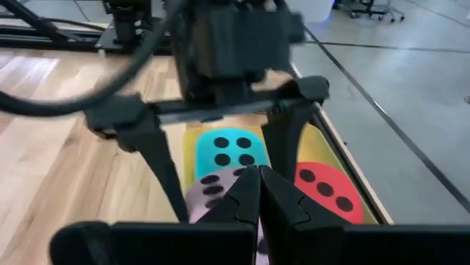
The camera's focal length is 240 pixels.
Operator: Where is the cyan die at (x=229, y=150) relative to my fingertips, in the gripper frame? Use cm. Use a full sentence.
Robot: It's 1.8 cm to the left, 5.5 cm down and 14.5 cm forward.
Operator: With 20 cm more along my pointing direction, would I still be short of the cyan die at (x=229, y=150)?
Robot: No
